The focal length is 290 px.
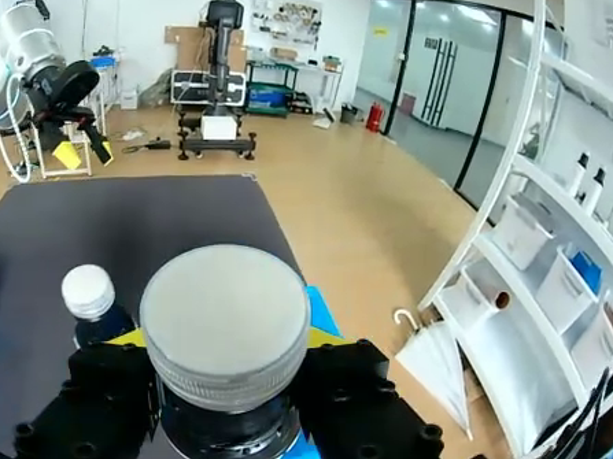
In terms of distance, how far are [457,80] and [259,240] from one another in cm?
369.7

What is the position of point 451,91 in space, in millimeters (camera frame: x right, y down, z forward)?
(1975, -1699, 3102)

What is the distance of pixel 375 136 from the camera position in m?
4.066

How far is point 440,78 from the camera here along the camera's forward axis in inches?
125.72

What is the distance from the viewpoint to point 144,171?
201.2 cm

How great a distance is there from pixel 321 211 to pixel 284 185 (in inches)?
15.87

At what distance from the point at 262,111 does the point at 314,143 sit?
1.023 m

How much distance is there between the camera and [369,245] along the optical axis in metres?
1.981

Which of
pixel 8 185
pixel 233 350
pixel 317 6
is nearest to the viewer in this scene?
pixel 233 350

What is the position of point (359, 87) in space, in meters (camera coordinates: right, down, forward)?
(1.031, -2.422, 4.562)

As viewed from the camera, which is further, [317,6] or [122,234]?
[317,6]

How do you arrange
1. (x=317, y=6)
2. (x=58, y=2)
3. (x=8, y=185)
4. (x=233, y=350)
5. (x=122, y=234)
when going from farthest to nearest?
(x=317, y=6)
(x=58, y=2)
(x=8, y=185)
(x=122, y=234)
(x=233, y=350)

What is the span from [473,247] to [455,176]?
237.5 cm

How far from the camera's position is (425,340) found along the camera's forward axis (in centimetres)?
124.5

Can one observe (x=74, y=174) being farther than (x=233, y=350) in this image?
Yes

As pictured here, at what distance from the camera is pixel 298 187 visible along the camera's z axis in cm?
237.6

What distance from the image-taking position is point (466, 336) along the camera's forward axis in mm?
1224

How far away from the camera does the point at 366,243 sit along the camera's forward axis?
199.3 centimetres

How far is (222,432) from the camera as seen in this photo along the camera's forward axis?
2.81 inches

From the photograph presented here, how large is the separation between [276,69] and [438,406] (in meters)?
4.234

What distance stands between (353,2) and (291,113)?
227.4 cm

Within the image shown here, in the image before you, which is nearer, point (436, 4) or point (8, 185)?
point (8, 185)

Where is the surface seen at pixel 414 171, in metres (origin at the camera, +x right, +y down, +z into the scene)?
(1.358, -0.678, 3.360)
